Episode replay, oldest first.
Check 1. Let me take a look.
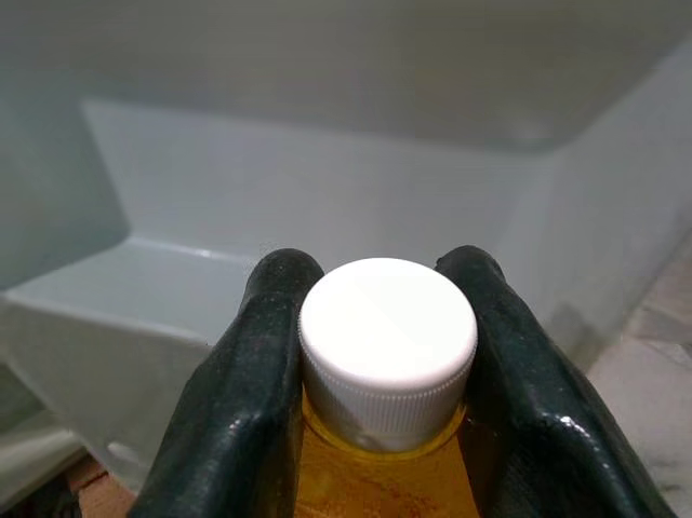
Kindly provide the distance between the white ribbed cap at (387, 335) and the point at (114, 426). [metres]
0.431 metres

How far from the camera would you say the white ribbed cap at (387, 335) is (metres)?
0.065 metres

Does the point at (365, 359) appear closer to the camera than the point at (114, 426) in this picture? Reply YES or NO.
YES

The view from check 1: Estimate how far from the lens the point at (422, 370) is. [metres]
0.061 metres

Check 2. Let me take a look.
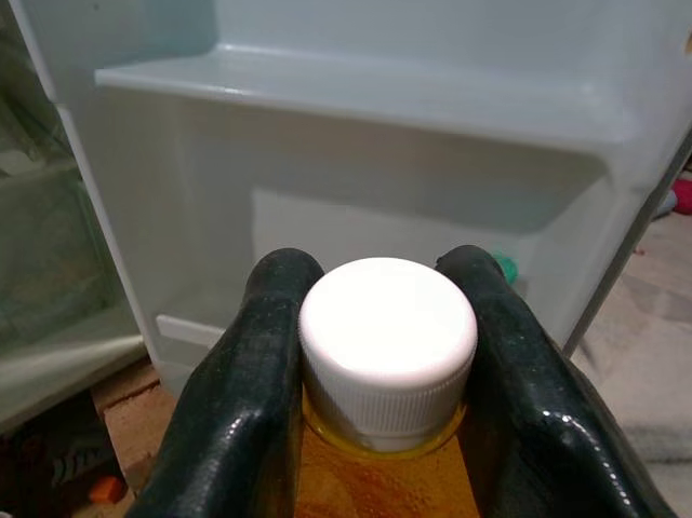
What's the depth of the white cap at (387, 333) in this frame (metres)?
0.065 metres

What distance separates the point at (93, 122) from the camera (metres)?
0.280 metres

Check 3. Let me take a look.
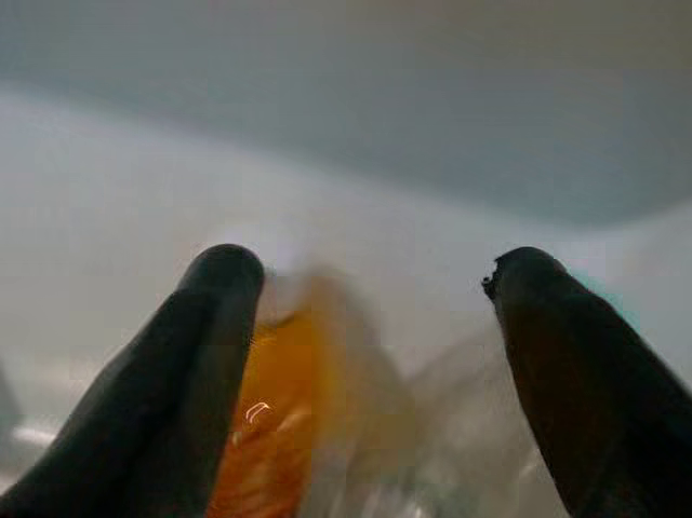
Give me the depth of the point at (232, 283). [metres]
0.080 metres

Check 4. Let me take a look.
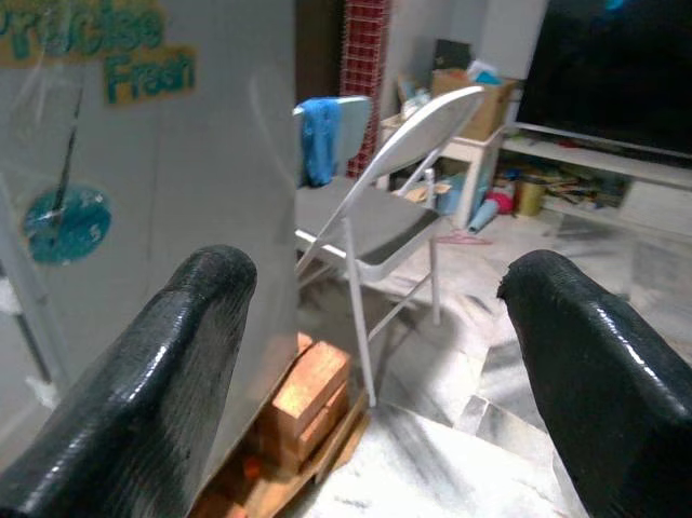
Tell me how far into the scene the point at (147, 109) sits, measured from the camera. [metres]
0.403 metres

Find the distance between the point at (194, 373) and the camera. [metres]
0.067 metres

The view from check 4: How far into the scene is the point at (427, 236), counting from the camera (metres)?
1.130 metres

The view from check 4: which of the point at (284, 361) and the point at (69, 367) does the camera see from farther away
The point at (284, 361)

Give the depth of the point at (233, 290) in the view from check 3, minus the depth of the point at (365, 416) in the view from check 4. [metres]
-0.976 metres

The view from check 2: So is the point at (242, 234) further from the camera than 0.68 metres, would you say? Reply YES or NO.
NO

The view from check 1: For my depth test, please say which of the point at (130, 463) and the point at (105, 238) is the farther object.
The point at (130, 463)

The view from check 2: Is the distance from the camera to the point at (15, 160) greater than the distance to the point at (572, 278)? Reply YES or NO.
YES

